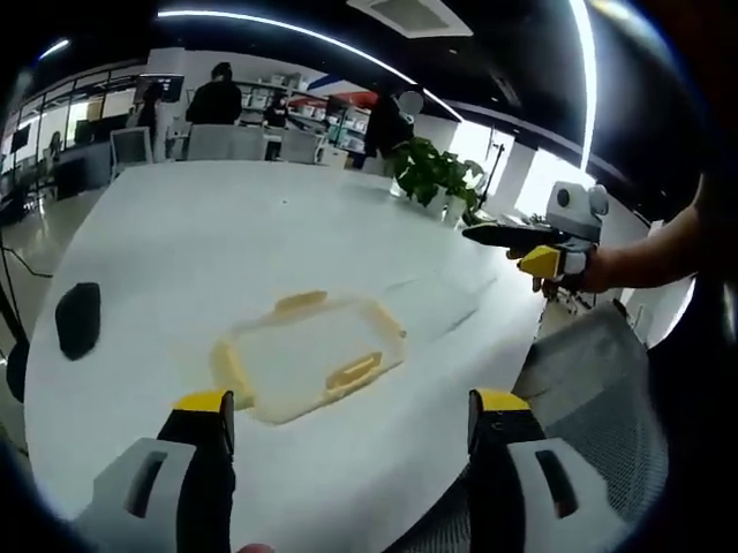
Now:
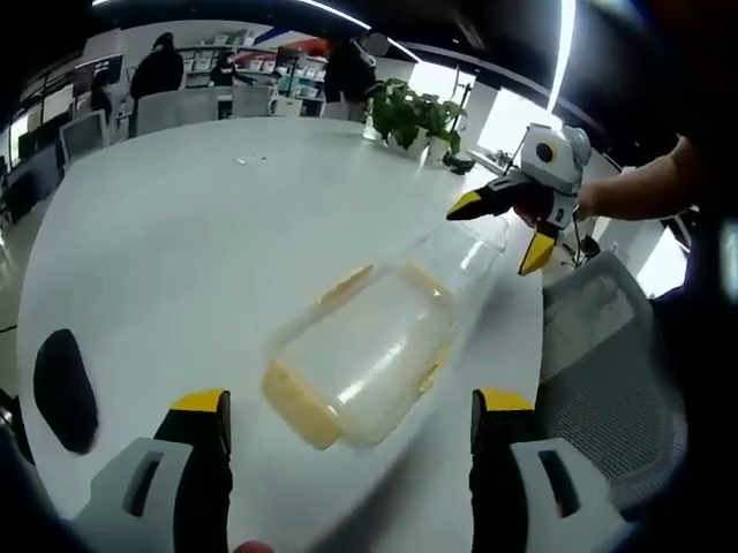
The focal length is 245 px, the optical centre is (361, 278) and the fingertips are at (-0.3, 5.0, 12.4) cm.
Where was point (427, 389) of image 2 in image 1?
[340, 396]
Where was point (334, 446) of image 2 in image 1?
[243, 413]
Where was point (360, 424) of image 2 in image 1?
[269, 405]
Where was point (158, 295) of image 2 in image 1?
[173, 280]
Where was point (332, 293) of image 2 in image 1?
[284, 305]
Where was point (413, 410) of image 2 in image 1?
[327, 412]
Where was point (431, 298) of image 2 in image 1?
[381, 332]
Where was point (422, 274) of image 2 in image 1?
[380, 311]
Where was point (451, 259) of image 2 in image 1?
[422, 305]
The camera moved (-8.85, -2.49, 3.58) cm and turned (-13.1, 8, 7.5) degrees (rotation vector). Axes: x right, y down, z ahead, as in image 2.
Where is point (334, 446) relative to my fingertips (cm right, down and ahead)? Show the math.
In image 1: (243, 413)
Lens distortion: too large to triangulate
Depth: about 12.9 cm
Right of the camera: about -1.7 cm
Down from the camera: about 10.8 cm
From the fingertips = (right, down, depth) - fingertips = (-1.7, 10.8, 12.9) - (-0.3, 5.0, 12.4) = (-1.4, 5.8, 0.5) cm
Between the fingers? no
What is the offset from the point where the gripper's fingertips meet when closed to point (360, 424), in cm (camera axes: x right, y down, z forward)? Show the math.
In image 1: (269, 405)
Lens distortion: too large to triangulate
Depth: about 14.5 cm
Right of the camera: about -0.1 cm
Down from the camera: about 9.9 cm
From the fingertips = (right, down, depth) - fingertips = (-0.1, 9.9, 14.5) - (-0.3, 5.0, 12.4) = (0.2, 4.9, 2.1) cm
Between the fingers? no
